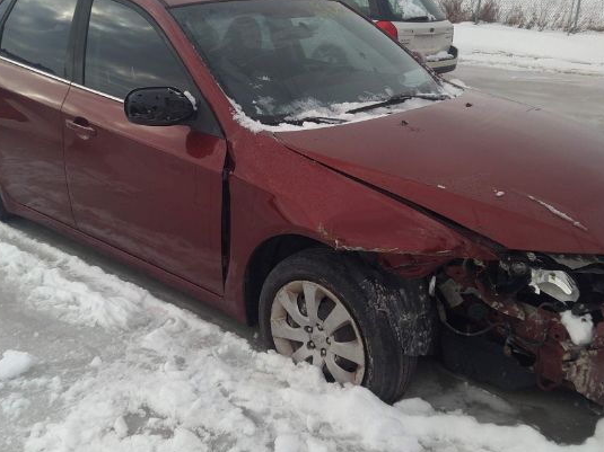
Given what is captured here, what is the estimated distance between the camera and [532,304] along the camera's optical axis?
2.35m

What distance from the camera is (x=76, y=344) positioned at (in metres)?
3.13

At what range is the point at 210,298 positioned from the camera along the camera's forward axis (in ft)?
10.2

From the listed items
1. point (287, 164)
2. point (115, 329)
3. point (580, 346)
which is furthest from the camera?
point (115, 329)

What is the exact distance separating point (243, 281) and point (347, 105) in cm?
96

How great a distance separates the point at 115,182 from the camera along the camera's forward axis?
3.31m

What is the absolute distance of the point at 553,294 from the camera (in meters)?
2.31

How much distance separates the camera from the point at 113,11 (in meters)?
3.44

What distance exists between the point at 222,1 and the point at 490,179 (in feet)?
5.72

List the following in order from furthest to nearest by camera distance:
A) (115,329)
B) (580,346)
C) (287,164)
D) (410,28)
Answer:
(410,28)
(115,329)
(287,164)
(580,346)

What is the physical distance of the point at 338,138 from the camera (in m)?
2.72

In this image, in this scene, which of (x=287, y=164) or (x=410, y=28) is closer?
(x=287, y=164)

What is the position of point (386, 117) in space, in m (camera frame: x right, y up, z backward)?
(0.39, 0.50, -2.99)

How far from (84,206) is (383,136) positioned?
1749mm

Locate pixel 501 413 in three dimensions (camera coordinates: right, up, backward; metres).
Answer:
(0.82, -0.77, -2.67)

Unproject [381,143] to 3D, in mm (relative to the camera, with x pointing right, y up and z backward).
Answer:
(329, 342, -2697)

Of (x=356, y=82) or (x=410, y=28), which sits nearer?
(x=356, y=82)

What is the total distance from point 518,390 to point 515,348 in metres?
0.34

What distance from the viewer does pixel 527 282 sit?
235cm

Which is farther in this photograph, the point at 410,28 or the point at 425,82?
the point at 410,28

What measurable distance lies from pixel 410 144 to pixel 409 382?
3.19 ft

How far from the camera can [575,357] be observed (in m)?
2.27

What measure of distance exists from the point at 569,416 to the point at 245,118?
183 centimetres
